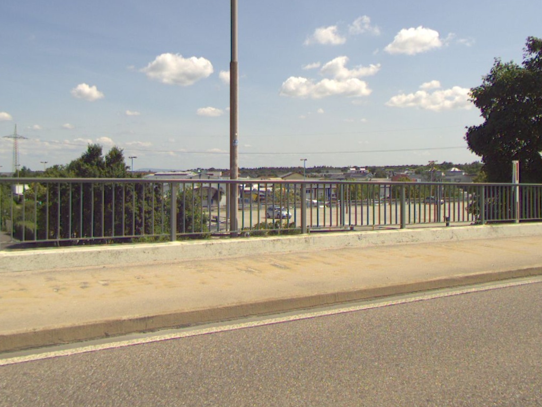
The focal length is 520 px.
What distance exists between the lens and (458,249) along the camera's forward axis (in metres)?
9.44

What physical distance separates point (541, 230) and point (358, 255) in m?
6.63

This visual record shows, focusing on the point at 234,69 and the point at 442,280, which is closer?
the point at 442,280

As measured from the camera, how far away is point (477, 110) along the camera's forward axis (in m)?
28.5

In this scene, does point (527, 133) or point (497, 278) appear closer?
point (497, 278)

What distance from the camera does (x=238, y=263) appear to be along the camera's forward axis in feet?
23.8

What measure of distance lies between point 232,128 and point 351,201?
2.78 m

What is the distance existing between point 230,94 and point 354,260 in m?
3.26

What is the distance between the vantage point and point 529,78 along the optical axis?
2379 cm

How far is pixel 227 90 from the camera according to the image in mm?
8629

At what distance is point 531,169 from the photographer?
973 inches

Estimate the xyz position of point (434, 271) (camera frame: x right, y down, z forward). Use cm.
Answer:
(212, 86, 720)

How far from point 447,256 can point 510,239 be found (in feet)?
9.94

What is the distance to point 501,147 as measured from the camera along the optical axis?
89.8 feet

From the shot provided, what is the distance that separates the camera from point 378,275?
6.91 meters

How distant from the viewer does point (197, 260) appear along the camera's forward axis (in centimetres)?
742

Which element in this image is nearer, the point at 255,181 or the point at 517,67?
the point at 255,181

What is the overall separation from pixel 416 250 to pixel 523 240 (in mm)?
3001

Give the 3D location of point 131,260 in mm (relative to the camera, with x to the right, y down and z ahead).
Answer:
(-1976, 775, 7216)

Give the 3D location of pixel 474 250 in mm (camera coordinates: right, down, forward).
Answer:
(3403, 749, 9309)

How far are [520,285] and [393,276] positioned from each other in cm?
170

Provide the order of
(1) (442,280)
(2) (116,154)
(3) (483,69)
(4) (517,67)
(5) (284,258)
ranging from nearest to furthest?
(1) (442,280)
(5) (284,258)
(4) (517,67)
(3) (483,69)
(2) (116,154)

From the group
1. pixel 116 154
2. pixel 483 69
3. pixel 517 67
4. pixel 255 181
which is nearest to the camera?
pixel 255 181
